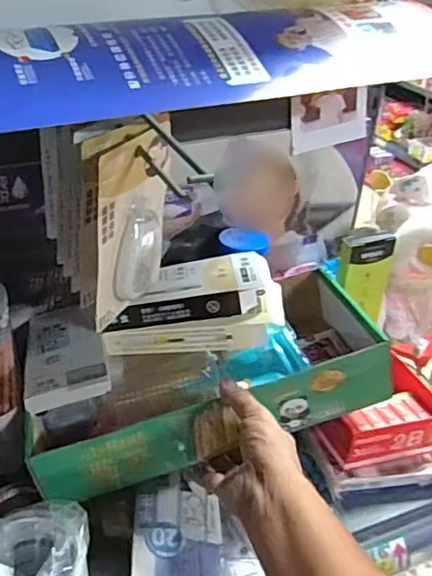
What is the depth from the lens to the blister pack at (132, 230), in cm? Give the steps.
Opposite edges: (147, 130), (101, 331)
True size across the view ≈ 17.2 cm
Size in the image = √((147 - 101)² + (331 - 130)²) = 206 px
Focal length ≈ 600 px
Depth = focal length · true size / size in the image = 600 · 17.2 / 206 = 50.1 cm
